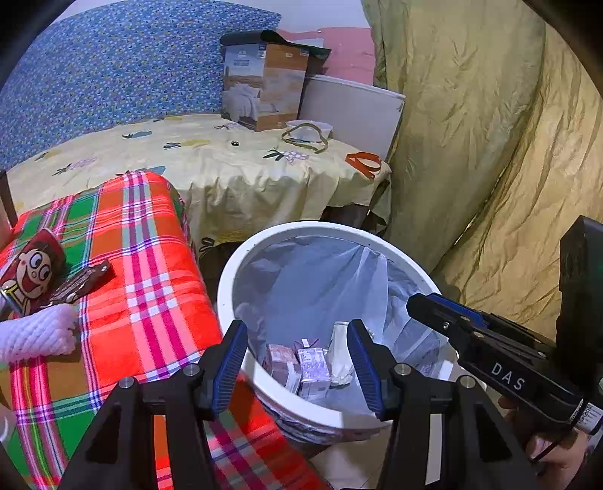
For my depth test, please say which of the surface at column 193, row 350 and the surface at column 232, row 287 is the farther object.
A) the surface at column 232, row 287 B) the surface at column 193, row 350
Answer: A
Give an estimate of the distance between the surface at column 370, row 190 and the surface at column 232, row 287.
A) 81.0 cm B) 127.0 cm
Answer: A
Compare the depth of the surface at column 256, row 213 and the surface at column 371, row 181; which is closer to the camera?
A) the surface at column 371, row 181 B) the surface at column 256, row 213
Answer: B
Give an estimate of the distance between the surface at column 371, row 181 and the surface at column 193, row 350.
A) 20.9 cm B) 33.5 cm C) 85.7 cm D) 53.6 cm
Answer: C
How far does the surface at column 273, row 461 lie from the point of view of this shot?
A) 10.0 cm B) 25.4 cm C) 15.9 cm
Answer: A
